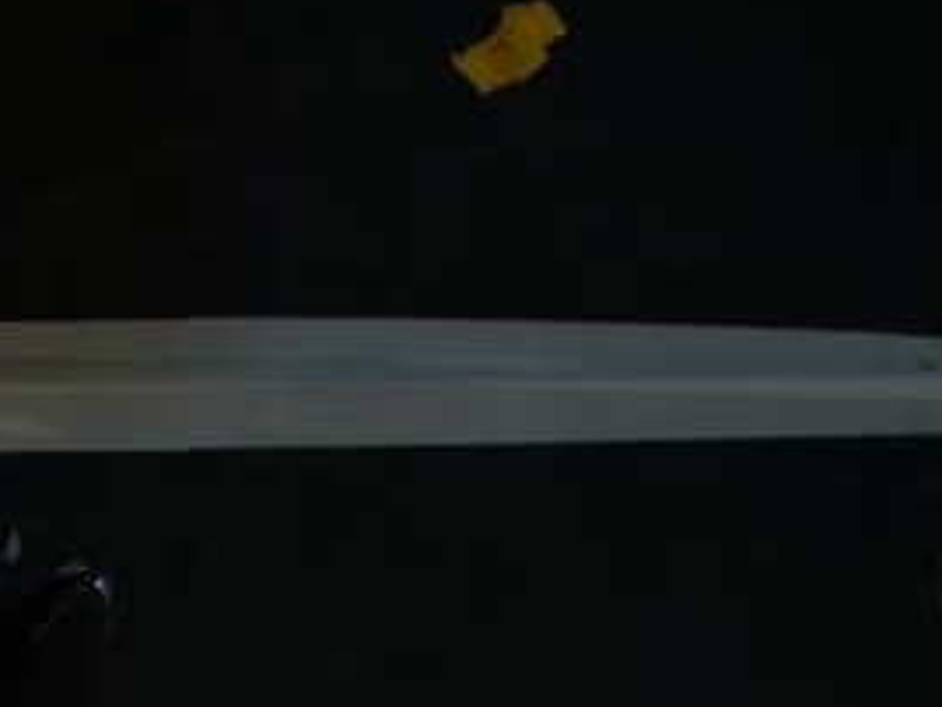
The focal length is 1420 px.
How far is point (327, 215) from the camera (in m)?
0.57
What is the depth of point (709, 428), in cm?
62.7
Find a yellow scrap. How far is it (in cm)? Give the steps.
Pixel: (513, 47)
Edges: (469, 87), (554, 8)
Apparent size = sqrt((554 - 469)**2 + (87 - 8)**2) = 116 px
Actual size ~ 4.3 cm
Distance = focal length * actual size / apparent size = 1420 * 4.3 / 116 = 52.6 cm
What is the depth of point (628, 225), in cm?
58.2
